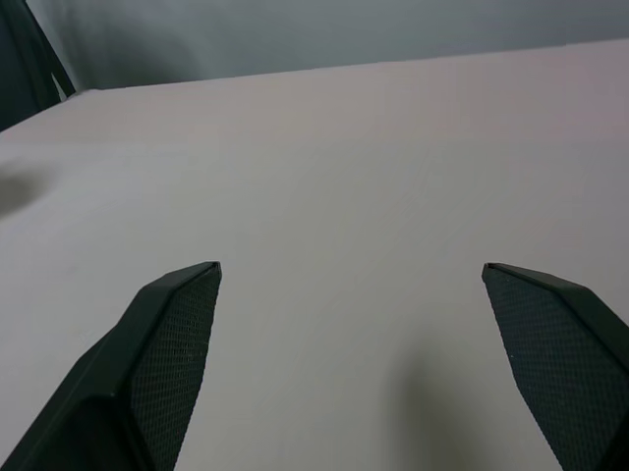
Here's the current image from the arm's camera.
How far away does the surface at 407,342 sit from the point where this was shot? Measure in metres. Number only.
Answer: 0.158
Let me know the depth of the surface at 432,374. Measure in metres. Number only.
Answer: 0.146
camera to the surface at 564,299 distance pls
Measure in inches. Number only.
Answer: 2.8
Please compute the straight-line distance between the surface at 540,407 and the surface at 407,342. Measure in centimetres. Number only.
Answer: 8.1
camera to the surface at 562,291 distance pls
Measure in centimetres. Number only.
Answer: 7.4
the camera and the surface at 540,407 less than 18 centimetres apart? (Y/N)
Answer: Y
